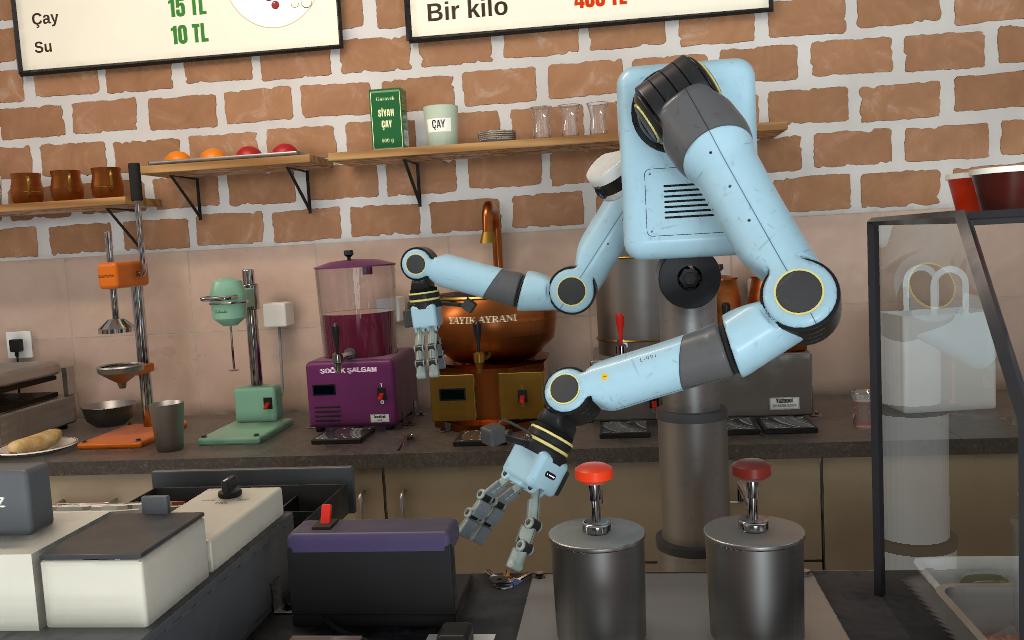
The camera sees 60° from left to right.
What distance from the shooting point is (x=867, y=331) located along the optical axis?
8.026 feet

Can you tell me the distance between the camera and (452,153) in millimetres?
2356

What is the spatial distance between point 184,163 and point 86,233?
1.692 ft

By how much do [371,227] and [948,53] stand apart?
165.3 cm

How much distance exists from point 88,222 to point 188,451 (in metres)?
0.937

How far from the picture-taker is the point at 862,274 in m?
2.434

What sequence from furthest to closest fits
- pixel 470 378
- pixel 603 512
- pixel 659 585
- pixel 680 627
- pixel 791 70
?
pixel 791 70 > pixel 470 378 > pixel 603 512 > pixel 659 585 > pixel 680 627

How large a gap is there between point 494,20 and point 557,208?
554mm

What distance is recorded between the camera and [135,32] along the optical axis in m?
2.611

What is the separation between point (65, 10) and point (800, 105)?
2.154 m

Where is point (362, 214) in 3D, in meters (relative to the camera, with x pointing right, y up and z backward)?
(-0.438, 0.309, -2.593)

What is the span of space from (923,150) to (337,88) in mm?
1642

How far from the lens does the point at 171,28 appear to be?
259.6 centimetres

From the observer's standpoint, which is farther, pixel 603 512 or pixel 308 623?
pixel 603 512

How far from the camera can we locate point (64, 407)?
8.411ft

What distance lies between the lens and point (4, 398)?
248.0cm

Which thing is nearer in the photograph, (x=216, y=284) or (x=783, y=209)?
(x=783, y=209)

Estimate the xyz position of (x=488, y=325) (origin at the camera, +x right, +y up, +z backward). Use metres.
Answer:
(-0.058, -0.014, -2.182)

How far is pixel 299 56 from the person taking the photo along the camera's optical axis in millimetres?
2571

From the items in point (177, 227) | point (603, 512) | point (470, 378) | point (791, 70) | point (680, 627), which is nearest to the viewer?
point (680, 627)

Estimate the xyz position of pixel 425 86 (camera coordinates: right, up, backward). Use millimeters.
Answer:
(-248, 670, -2535)

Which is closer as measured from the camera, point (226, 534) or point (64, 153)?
point (226, 534)

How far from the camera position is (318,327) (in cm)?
263.9
